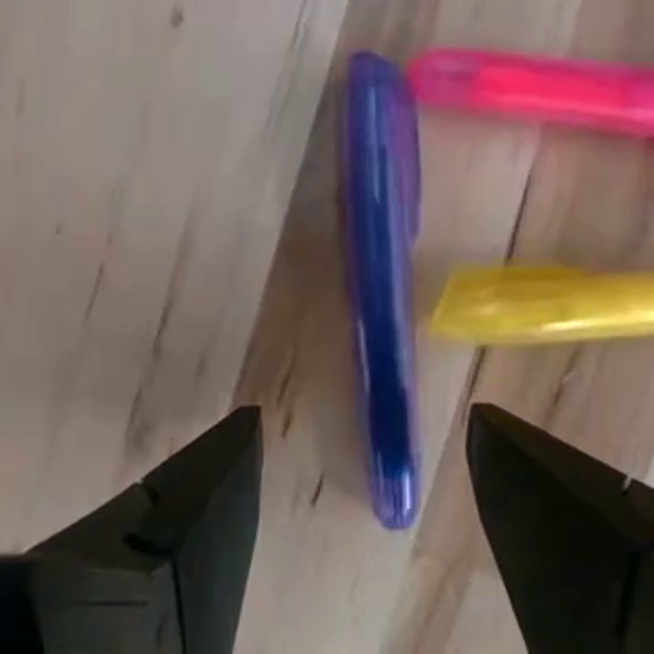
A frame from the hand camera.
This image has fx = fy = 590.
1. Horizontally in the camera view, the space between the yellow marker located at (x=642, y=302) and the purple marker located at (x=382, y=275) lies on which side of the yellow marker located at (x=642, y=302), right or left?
left
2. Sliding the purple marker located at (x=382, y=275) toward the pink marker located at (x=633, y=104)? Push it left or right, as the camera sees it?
right
